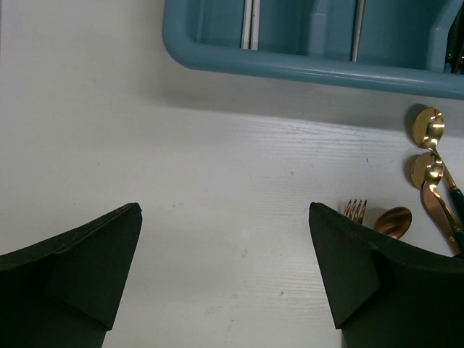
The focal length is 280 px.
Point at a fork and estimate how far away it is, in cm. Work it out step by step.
Position in the image: (355, 209)
Edges: (346, 208), (364, 212)
Size in the image = √((364 − 346)² + (212 − 208)²) = 18 px
Physical size ≈ 2.2 cm
Depth = focal length × physical size ÷ size in the image = 280 × 2.2 ÷ 18 = 34.2 cm
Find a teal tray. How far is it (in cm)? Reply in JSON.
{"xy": [305, 34], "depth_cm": 27.2}
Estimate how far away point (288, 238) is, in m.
0.326
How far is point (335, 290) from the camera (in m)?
0.113
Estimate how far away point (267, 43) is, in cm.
31.0
